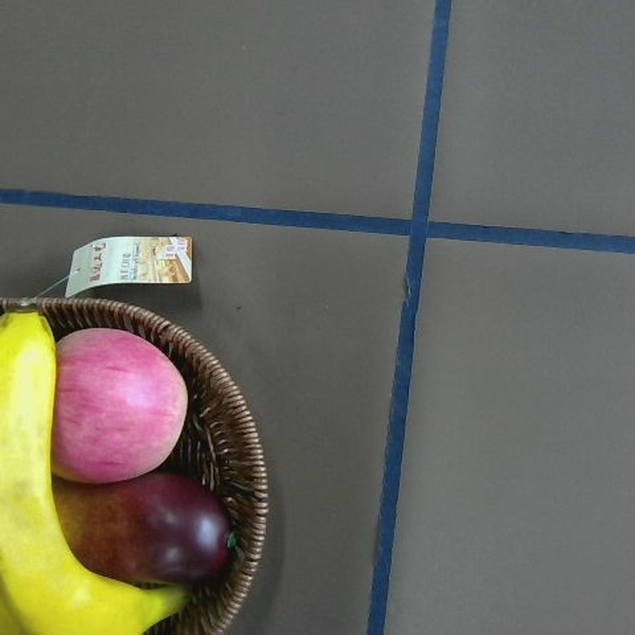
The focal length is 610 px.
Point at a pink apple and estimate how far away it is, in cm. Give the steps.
Location: (121, 396)
Opposite edges: (117, 481), (124, 331)
Size in the image = √((124 - 117)² + (481 - 331)²) = 150 px
Real size ≈ 8.0 cm
Distance from the camera = focal length · real size / size in the image = 610 · 8.0 / 150 = 32.5 cm
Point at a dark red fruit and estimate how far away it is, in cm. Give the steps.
Location: (151, 528)
Opposite edges: (142, 475), (142, 581)
Size in the image = 581 - 475 = 106 px
Real size ≈ 5.5 cm
Distance from the camera = focal length · real size / size in the image = 610 · 5.5 / 106 = 31.7 cm
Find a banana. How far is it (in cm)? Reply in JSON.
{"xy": [36, 589], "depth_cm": 28.1}
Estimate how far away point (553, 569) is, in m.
0.362
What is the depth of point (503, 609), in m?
0.364
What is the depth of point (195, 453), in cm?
37.8
